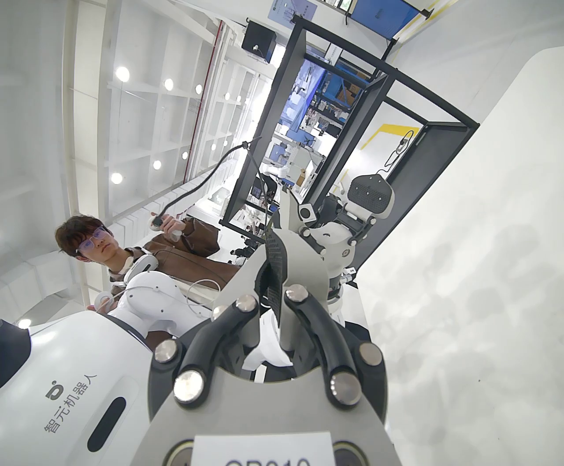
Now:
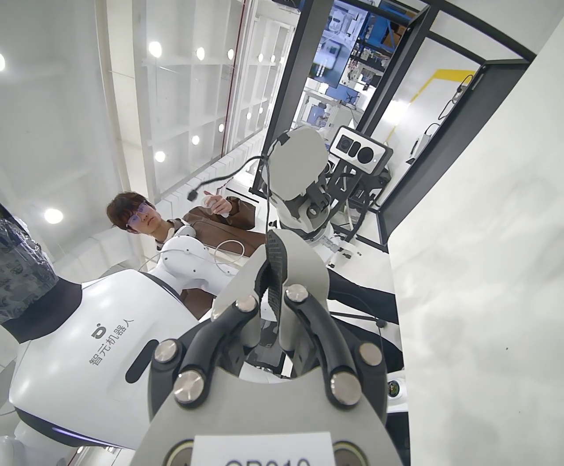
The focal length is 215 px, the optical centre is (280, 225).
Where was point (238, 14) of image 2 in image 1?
[208, 55]
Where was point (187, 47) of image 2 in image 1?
[155, 77]
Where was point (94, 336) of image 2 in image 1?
[49, 397]
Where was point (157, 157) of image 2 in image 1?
[113, 178]
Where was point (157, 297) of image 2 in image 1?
[122, 346]
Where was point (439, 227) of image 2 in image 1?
[403, 265]
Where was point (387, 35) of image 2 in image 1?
[341, 91]
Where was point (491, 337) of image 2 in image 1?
[462, 366]
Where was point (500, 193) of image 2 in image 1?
[454, 237]
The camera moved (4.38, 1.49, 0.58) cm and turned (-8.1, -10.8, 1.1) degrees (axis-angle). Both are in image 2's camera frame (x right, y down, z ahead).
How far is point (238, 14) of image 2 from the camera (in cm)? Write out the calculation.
In image 1: (208, 55)
Lens distortion: too large to triangulate
Depth by eye ~ 364.4 cm
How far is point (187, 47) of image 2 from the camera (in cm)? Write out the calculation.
In image 1: (155, 77)
Lens distortion: too large to triangulate
Depth by eye ~ 305.2 cm
